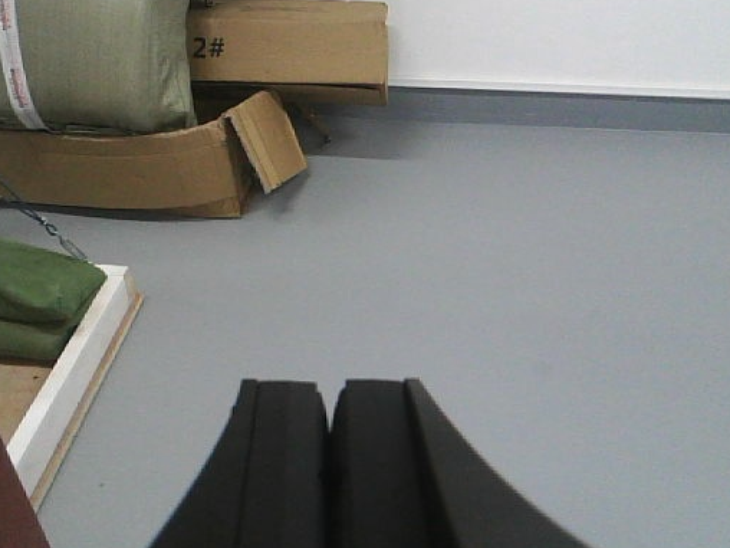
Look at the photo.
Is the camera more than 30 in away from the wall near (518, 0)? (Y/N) Y
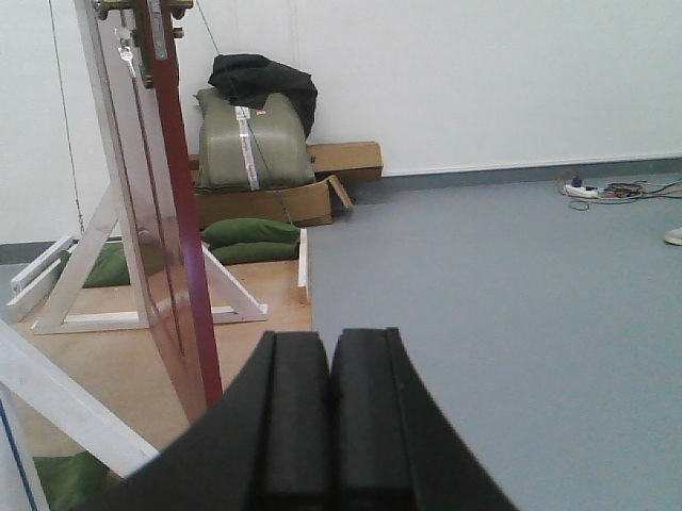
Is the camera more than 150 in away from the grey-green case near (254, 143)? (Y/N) N
